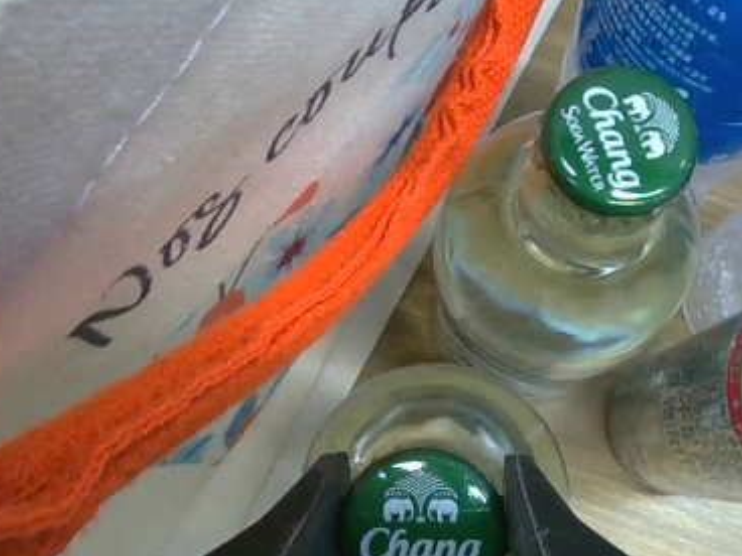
(1) From the camera, how far is the green-capped bottle at (x=430, y=530)? I need it in mm. Answer in a sentence.
Solution: In camera coordinates, the green-capped bottle at (x=430, y=530) has a depth of 116 mm.
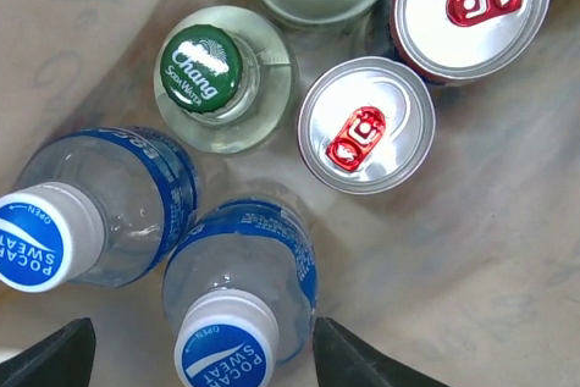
(2) From the camera, how far is the green-capped Chang bottle? I need it in mm. Answer in a sentence.
Solution: In camera coordinates, the green-capped Chang bottle has a depth of 153 mm.
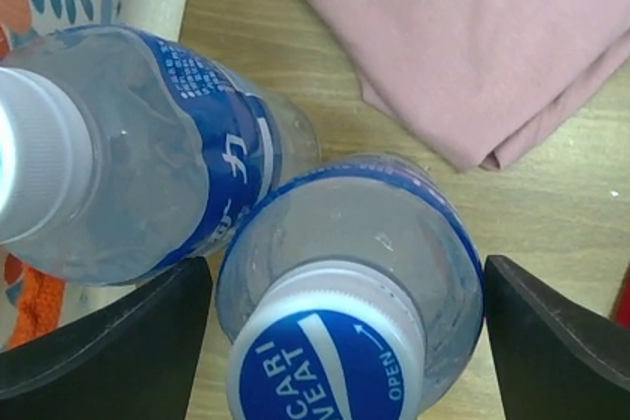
(3) From the camera, how far is the Pocari Sweat bottle at (x=333, y=384)? I need it in mm. Answer in a sentence.
Solution: In camera coordinates, the Pocari Sweat bottle at (x=333, y=384) has a depth of 85 mm.
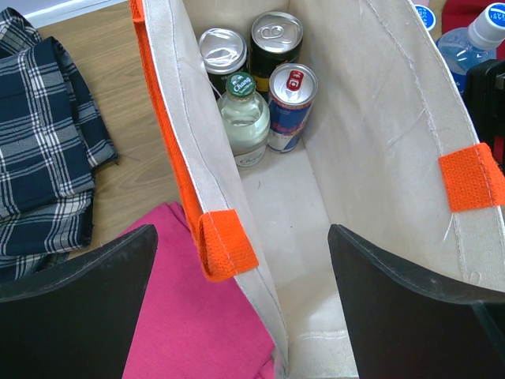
(4) From the camera, how far is the blue can at (x=291, y=87)? I need it in mm. Answer in a sentence.
Solution: In camera coordinates, the blue can at (x=291, y=87) has a depth of 325 mm.
